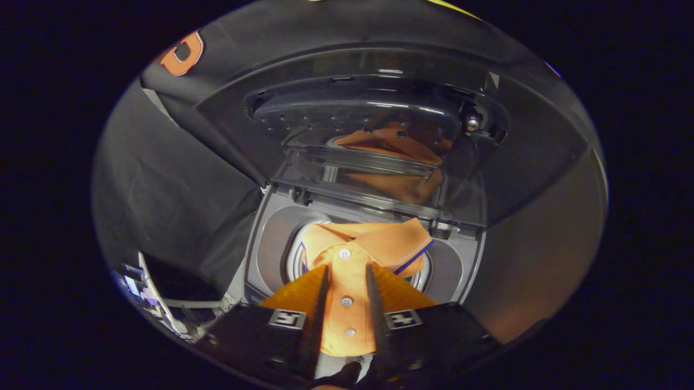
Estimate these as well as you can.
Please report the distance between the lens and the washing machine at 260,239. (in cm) 21.3
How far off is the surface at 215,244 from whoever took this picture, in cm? 80.7
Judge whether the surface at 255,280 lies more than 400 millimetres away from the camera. no
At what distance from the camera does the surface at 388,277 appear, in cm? 10.9
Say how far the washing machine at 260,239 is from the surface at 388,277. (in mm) 185
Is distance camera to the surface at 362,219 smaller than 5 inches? no
